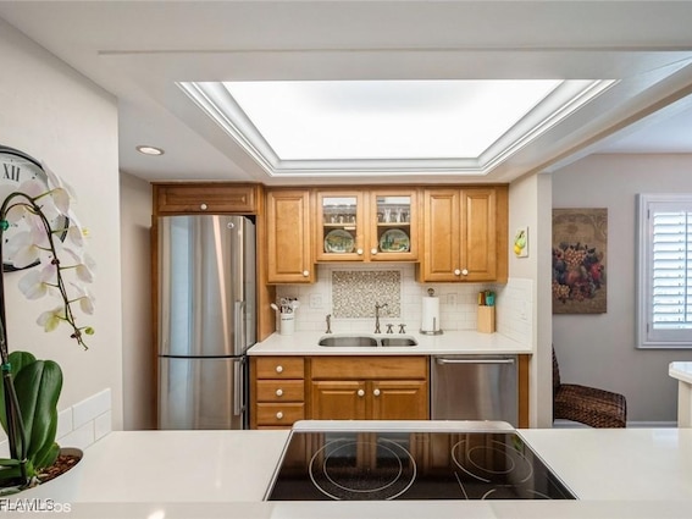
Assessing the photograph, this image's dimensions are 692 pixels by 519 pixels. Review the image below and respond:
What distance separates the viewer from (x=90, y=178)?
1223mm

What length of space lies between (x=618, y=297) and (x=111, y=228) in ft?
12.1

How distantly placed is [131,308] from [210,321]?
25.9 inches

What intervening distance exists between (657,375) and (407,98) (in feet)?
10.7

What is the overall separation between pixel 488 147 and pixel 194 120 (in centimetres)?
177

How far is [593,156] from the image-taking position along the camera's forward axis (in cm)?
304

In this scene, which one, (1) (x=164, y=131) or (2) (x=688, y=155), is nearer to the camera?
(1) (x=164, y=131)

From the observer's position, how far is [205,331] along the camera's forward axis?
2517 mm

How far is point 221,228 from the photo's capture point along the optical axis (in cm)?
257

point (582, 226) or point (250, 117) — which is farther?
point (582, 226)

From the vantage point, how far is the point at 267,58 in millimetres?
1080

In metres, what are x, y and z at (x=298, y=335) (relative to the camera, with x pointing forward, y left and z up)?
(3.10, 0.41, -0.65)

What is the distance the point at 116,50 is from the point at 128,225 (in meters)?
1.88

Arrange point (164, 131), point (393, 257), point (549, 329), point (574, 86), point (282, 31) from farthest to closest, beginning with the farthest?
1. point (393, 257)
2. point (549, 329)
3. point (164, 131)
4. point (574, 86)
5. point (282, 31)

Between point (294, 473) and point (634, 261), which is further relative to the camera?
point (634, 261)

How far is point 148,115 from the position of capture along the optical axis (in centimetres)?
157

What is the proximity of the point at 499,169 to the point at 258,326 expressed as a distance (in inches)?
84.4

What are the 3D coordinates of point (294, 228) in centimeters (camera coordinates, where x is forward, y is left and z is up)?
(291, 41, 25)

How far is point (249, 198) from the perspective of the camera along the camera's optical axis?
9.25 feet

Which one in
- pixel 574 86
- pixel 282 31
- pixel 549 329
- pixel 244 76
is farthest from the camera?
pixel 549 329

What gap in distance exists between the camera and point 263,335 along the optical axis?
2889 mm

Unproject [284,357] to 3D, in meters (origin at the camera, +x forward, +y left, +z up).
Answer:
(2.56, 0.43, -0.70)

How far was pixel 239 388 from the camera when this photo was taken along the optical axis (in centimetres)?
253
